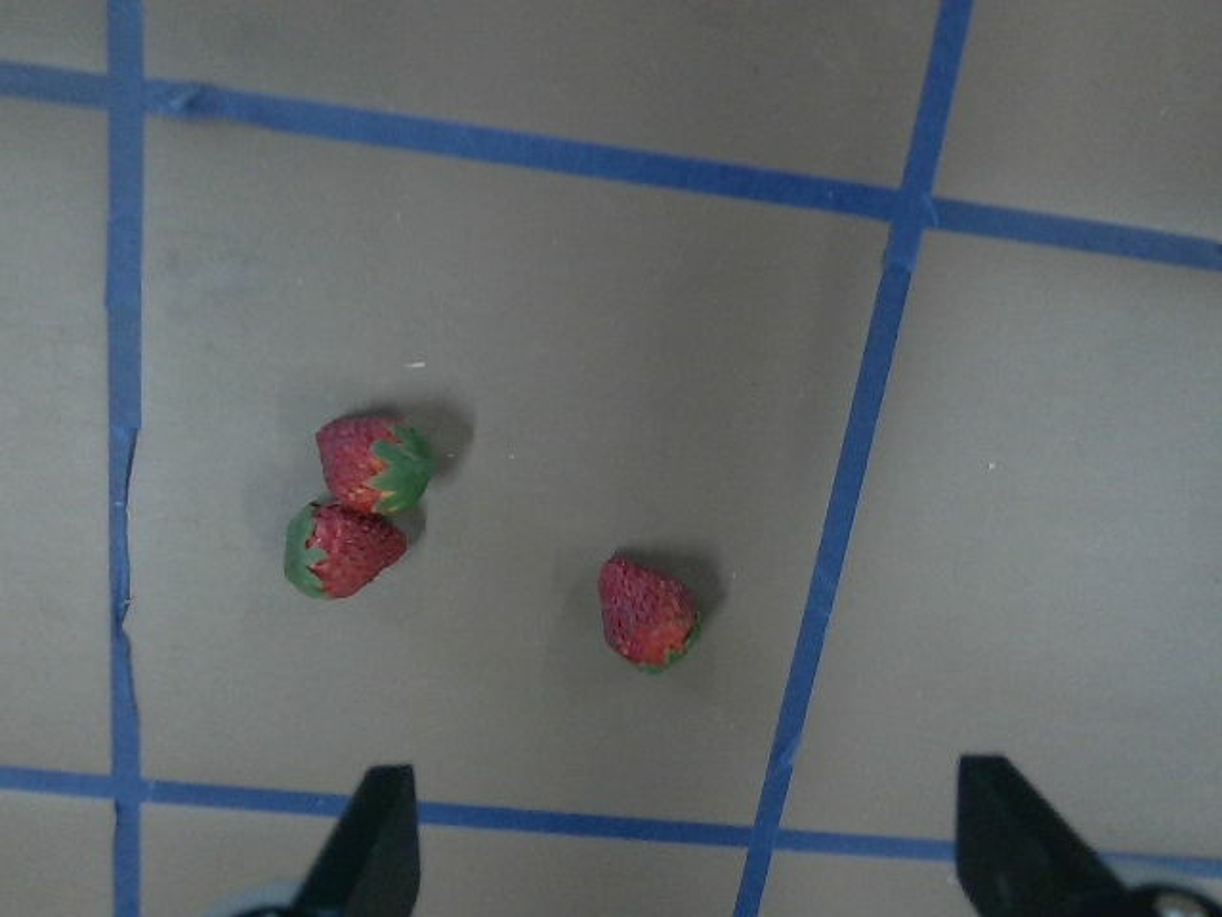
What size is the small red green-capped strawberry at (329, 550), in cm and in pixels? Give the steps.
True size ≈ 3.8 cm
Edges: (285, 550), (405, 550)
Size in pixels = 405 − 285 = 120 px
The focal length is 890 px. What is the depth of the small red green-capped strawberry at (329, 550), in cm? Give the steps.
Depth = focal length × true size / size in pixels = 890 × 3.8 / 120 = 28.2 cm
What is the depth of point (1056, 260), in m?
0.28
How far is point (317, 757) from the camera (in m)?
0.33
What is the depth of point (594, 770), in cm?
33.4
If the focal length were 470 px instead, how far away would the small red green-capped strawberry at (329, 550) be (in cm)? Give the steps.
Depth = focal length × true size / size in pixels = 470 × 3.8 / 120 = 14.9 cm
